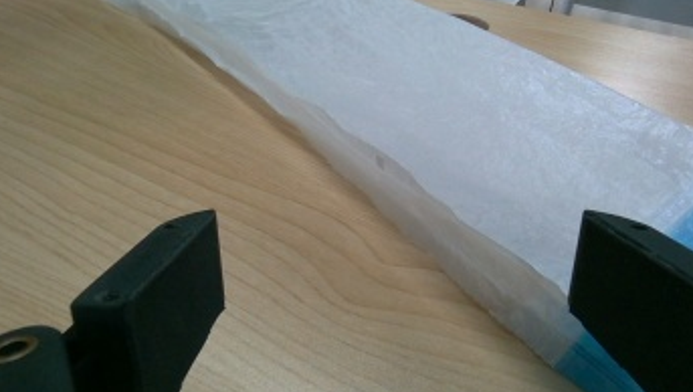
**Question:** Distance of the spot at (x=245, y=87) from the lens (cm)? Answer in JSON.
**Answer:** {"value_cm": 29.6}

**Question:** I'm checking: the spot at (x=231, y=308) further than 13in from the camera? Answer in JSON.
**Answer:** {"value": false}

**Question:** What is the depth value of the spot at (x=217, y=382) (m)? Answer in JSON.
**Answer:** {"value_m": 0.144}

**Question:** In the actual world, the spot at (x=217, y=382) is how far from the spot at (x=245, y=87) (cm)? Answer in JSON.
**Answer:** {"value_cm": 20.4}

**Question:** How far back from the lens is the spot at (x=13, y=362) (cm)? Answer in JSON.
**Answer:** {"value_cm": 5.6}

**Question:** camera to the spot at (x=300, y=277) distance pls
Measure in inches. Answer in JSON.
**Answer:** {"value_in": 7.0}

